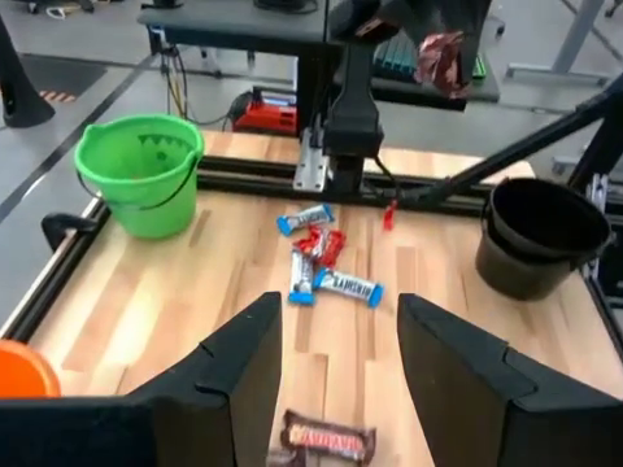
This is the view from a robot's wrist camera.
Q: camera to the small dark brown wrapped bar at (330,441) distance pls
I need it in m.
A: 0.42 m
Q: closest to cam between the point at (156,187) and the point at (8,101)?
A: The point at (156,187)
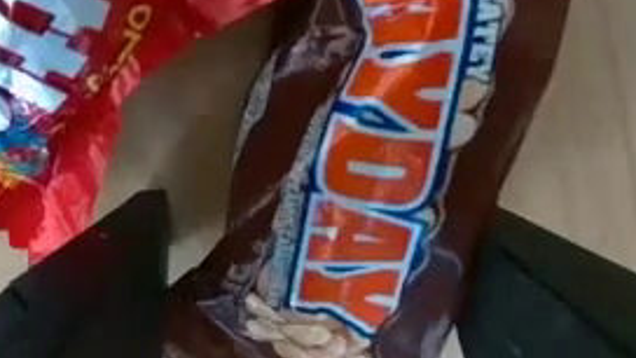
Q: camera to the brown candy bar at (386,111) distance pls
I need it in m.
A: 0.08 m
